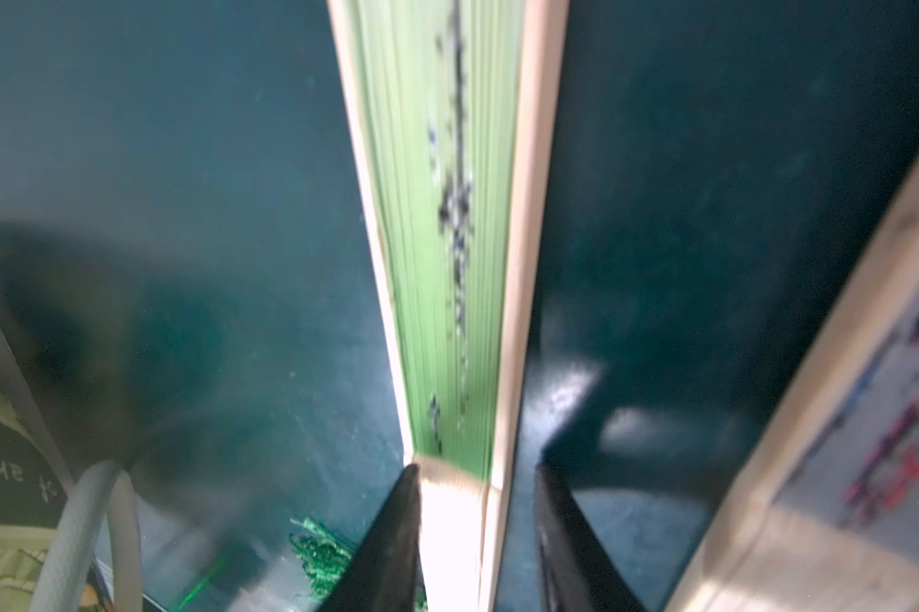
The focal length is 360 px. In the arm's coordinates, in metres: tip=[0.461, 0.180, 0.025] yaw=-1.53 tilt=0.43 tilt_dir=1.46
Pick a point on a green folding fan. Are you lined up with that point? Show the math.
Green folding fan: pixel (447, 243)
Where the gripper would land: (469, 481)
Error right in the picture ~ -0.004 m
Error up in the picture ~ 0.063 m
Picture right, in the arm's axes = (cos(yaw), sin(yaw)) = (cos(-1.53), sin(-1.53)) = (0.041, -0.999)
Picture up, in the arm's axes = (-sin(yaw), cos(yaw)) = (0.999, 0.041)
Move = error right * picture right + error up * picture up = -0.004 * (0.041, -0.999) + 0.063 * (0.999, 0.041) = (0.063, 0.007) m
New position = tip + move = (0.461, 0.180) + (0.063, 0.007) = (0.524, 0.187) m
Distance to move = sqrt(0.063**2 + 0.007**2) = 0.063 m
Lined up (within 0.02 m)? 0.063 >= 0.02, so no
